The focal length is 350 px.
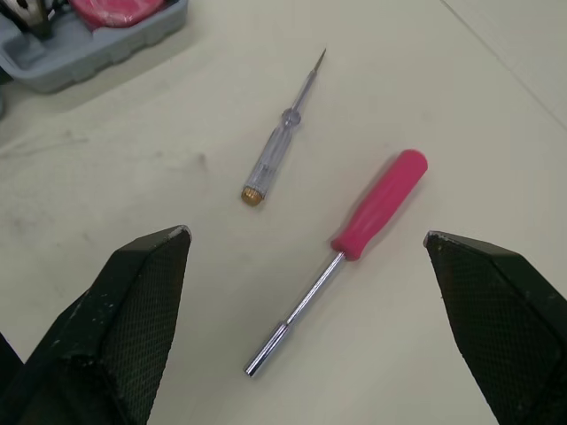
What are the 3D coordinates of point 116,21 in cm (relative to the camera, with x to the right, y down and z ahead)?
(-10.1, -11.8, 20.7)

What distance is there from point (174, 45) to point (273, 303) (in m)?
0.177

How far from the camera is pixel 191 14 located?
234 millimetres

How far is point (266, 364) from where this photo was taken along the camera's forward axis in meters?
0.187

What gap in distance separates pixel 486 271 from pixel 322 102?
185 millimetres

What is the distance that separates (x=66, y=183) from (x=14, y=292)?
62 mm

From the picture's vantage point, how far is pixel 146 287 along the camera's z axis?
7.0cm

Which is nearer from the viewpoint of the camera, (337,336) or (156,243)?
(156,243)

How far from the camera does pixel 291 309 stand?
197mm

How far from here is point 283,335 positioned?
0.191 meters

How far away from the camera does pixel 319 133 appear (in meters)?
0.229

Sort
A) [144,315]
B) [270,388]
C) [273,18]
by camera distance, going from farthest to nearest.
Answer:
[273,18], [270,388], [144,315]

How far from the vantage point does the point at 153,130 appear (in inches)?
8.30

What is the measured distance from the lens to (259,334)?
0.190 metres

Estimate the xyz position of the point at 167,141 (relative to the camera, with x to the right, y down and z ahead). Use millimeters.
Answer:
(-71, -46, 211)

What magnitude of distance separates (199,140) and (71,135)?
2.90 inches

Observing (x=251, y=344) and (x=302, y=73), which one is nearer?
(x=251, y=344)

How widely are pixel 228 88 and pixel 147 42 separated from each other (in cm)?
6.0

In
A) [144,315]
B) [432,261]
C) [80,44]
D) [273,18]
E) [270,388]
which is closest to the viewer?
[144,315]

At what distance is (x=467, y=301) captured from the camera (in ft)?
0.265

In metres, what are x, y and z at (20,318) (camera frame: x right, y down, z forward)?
(-0.135, 0.052, 0.176)

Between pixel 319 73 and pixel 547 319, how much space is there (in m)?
0.216

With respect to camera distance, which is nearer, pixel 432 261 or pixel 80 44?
pixel 432 261
